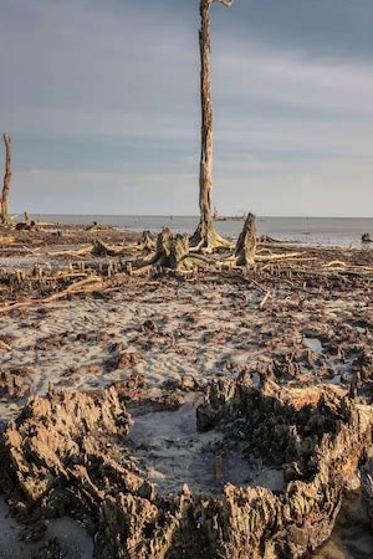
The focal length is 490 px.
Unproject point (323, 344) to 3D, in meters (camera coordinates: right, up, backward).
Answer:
(2.09, -0.99, -7.43)

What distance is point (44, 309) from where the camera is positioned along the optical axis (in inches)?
365

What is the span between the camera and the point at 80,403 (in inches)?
166

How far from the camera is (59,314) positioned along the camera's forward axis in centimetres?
899

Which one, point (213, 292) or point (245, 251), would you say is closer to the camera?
point (213, 292)

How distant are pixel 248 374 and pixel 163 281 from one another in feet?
22.8

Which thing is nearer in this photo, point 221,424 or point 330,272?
point 221,424

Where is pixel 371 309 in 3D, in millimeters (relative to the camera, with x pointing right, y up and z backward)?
(3757, -622, -9872)

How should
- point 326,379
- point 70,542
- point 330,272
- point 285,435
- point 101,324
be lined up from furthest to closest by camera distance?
point 330,272 → point 101,324 → point 326,379 → point 285,435 → point 70,542

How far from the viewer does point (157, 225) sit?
252 feet

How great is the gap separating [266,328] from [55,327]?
346 cm

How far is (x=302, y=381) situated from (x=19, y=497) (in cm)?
336

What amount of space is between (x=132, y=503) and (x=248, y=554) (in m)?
0.72

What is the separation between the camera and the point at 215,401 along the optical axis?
451cm

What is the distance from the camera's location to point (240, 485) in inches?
141

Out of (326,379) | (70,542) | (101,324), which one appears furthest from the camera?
(101,324)

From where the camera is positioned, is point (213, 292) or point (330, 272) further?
point (330, 272)

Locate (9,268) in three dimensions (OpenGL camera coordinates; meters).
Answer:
(-5.22, 0.32, -14.85)

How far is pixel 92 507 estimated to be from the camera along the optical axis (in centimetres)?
325

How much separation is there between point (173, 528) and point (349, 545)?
116 centimetres

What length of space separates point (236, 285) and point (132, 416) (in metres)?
7.81

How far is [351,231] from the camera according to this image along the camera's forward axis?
6026 centimetres

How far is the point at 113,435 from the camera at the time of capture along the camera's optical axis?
14.2ft
